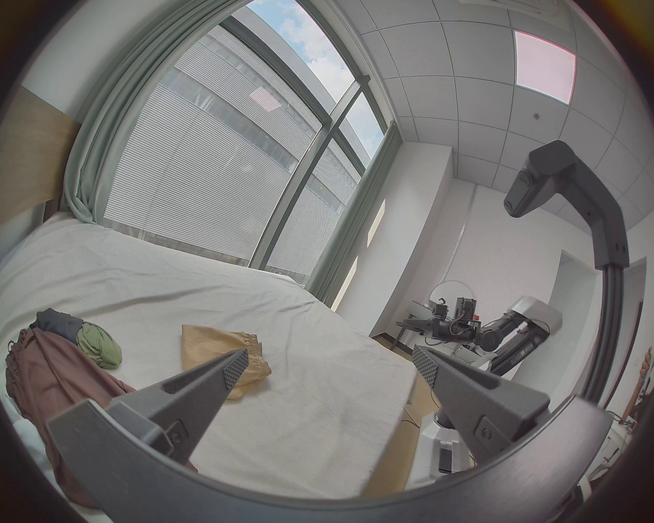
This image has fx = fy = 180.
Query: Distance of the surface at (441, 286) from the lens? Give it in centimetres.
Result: 227.1 centimetres
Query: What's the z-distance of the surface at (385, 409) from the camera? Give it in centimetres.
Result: 52.3 centimetres
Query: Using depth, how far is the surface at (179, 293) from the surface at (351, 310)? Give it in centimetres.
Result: 194.8 centimetres
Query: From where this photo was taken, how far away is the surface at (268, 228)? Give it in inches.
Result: 62.8 inches
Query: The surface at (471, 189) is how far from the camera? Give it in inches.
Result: 89.7 inches
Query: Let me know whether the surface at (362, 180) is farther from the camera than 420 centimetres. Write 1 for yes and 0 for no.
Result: 0
